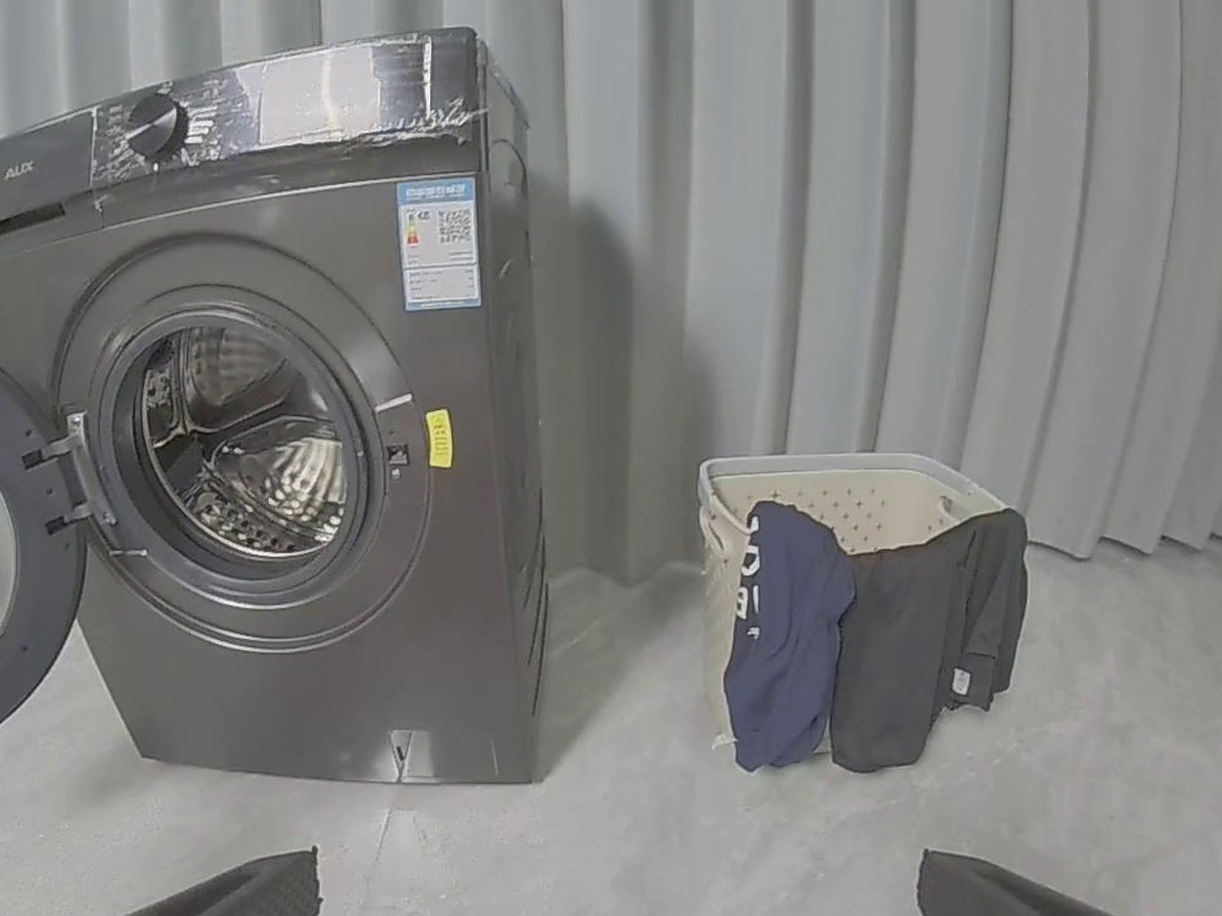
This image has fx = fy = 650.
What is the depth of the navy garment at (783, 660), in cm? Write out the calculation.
True span ≈ 28.0 cm
Opposite edges: (767, 765), (807, 515)
Span in the image = √((807 − 767)² + (765 − 515)²) = 253 px
Distance from the camera = focal length × true span / span in the image = 650 × 28.0 / 253 = 71.9 cm
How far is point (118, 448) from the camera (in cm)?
60.9
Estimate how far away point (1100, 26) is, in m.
0.860
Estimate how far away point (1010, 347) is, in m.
1.124
